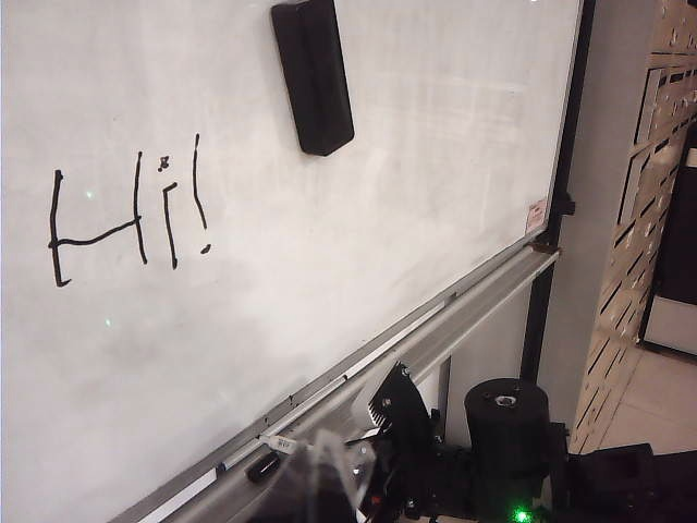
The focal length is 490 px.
To bring the jaws onto the eraser vertically in the wrist view, the gripper should travel 1.7 centimetres up.
Ignoring sideways offset, the eraser is ahead of the fingertips along the tool axis by 36.6 centimetres.
